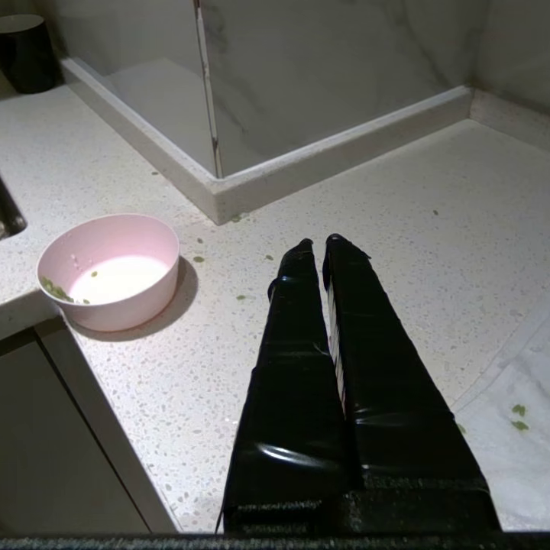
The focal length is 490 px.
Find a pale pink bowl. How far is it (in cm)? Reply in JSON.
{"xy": [108, 260], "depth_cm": 48.0}
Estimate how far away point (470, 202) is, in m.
0.544
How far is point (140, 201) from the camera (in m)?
0.560
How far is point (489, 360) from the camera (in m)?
0.389
